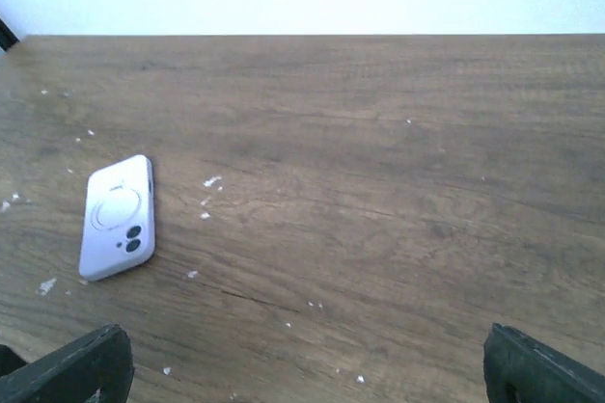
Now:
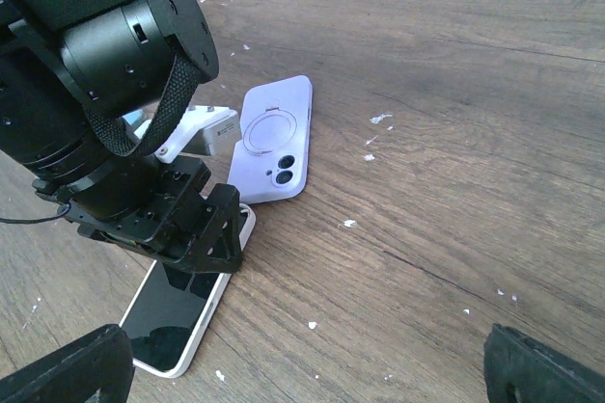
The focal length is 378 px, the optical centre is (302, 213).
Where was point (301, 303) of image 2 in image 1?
[156, 353]
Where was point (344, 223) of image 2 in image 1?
[188, 275]
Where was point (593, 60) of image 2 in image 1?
[358, 118]
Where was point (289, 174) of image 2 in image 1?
[137, 241]
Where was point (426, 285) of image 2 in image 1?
[257, 312]
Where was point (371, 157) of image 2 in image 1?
[207, 215]
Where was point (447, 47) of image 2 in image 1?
[260, 117]
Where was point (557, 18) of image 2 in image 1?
[333, 90]
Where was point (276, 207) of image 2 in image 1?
[128, 274]
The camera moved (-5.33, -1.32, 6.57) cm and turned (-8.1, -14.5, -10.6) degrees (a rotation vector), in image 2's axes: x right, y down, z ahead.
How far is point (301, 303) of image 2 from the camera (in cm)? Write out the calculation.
In image 1: (156, 353)
Lens distortion: small
With the camera's turn undone = (156, 353) rotated by (8.1, 14.5, 10.6) degrees = (245, 270)
Parallax in x = 245 - 301 = -56 px
Pixels from centre = 245 - 302 = -57 px
Depth = (focal length * move right - pixels from centre * move ahead) / parallax = (378 * (-5.33) - (-57) * 6.57) / (-56) = (-2014.74 - (-374.49)) / (-56) = -1640.25 / (-56) = 29.3 cm
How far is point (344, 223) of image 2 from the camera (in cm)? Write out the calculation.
In image 1: (188, 275)
Lens distortion: small
With the camera's turn undone = (188, 275) rotated by (8.1, 14.5, 10.6) degrees = (283, 207)
Parallax in x = 283 - 344 = -61 px
Pixels from centre = 283 - 302 = -19 px
Depth = (focal length * move right - pixels from centre * move ahead) / parallax = (378 * (-5.33) - (-19) * 6.57) / (-61) = (-2014.74 - (-124.83)) / (-61) = -1889.91 / (-61) = 31.0 cm
